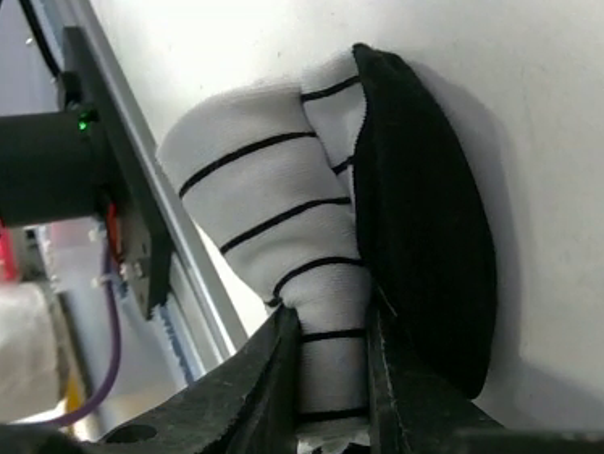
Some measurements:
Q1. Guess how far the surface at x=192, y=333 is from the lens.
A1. roughly 292 millimetres

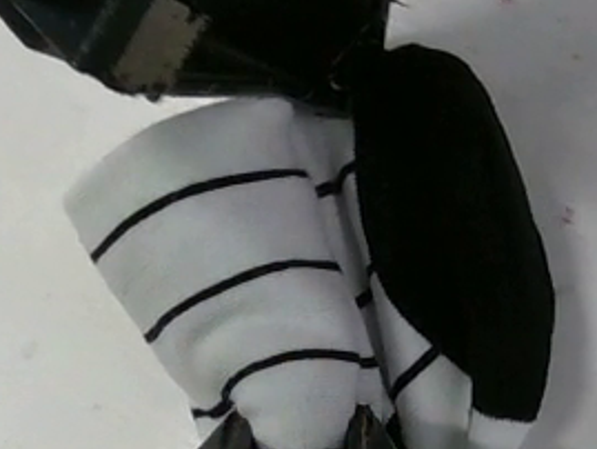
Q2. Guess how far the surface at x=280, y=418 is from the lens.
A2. roughly 132 millimetres

